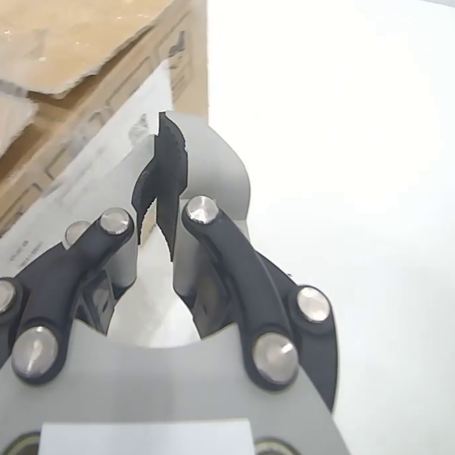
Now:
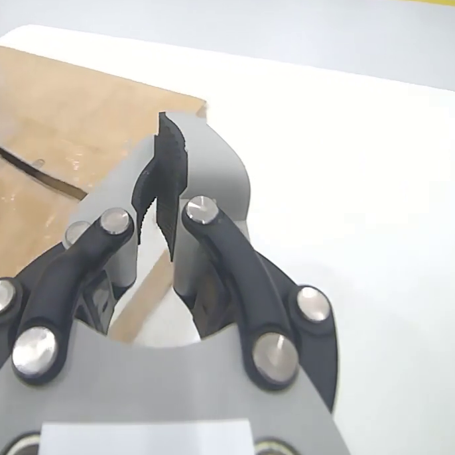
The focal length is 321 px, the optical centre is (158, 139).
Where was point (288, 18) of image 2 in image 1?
out of view
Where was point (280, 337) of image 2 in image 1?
on the gripper
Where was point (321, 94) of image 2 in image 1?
[325, 9]
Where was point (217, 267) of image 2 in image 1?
on the gripper
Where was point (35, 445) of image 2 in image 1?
on the gripper
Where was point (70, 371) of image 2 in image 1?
on the gripper
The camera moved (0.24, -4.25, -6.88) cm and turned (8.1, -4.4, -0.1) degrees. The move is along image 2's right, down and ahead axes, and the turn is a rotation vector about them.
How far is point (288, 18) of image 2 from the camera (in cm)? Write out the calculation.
In image 1: out of view, so can't triangulate
Estimated depth ≈ 178.9 cm
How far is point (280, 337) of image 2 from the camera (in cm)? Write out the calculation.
In image 1: it moves with the camera, so can't triangulate
Estimated depth ≈ 5.8 cm
